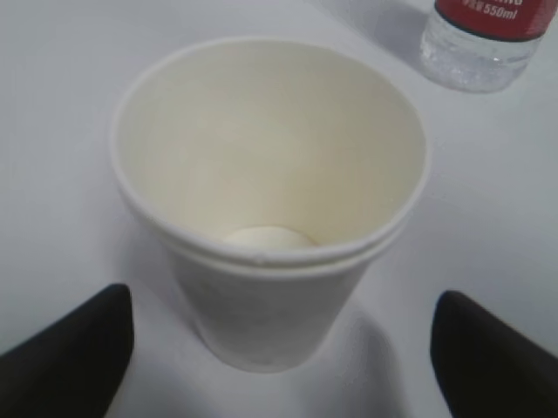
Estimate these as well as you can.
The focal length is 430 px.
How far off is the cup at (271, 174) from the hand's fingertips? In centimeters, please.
5.1
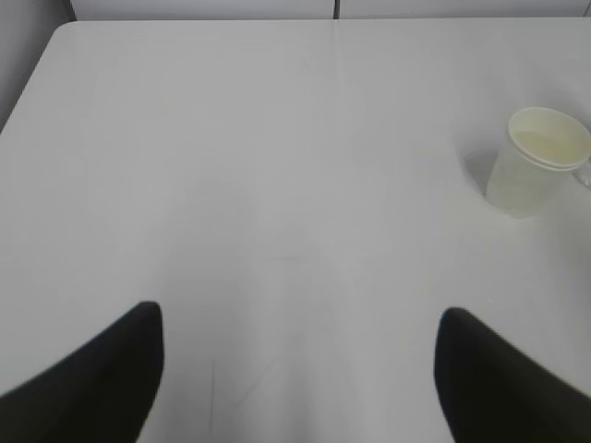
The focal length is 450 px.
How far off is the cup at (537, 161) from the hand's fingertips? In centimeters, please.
33.0
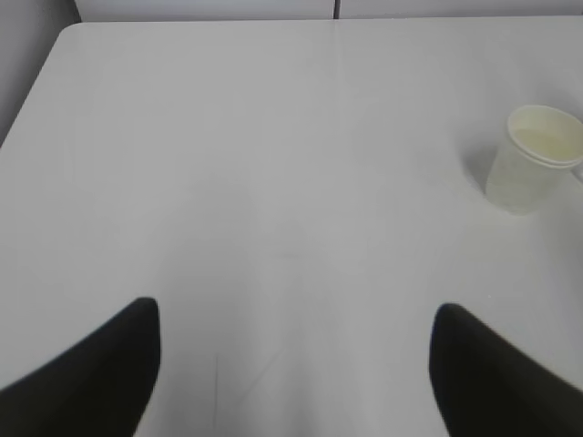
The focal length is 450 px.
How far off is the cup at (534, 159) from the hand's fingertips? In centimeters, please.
33.3
